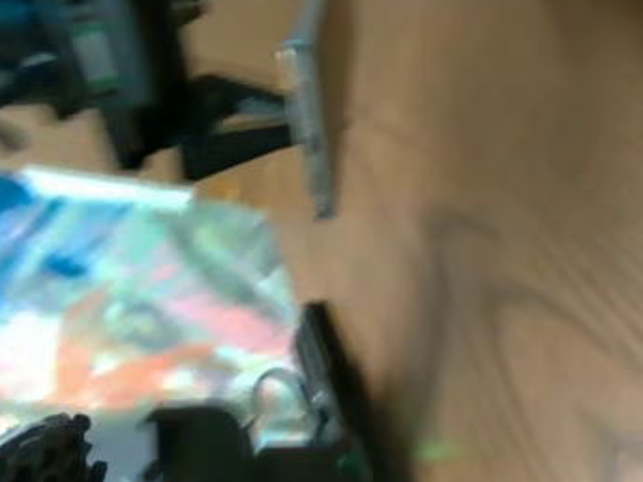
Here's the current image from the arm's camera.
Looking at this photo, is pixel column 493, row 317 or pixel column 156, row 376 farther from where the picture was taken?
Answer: pixel column 156, row 376
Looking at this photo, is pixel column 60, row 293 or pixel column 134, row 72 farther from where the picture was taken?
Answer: pixel column 60, row 293
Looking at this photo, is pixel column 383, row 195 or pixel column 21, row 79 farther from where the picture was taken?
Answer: pixel column 383, row 195
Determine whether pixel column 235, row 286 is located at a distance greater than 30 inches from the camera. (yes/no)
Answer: yes
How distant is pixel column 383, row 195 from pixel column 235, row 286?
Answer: around 22.7 inches
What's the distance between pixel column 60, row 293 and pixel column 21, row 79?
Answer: around 32.1 inches
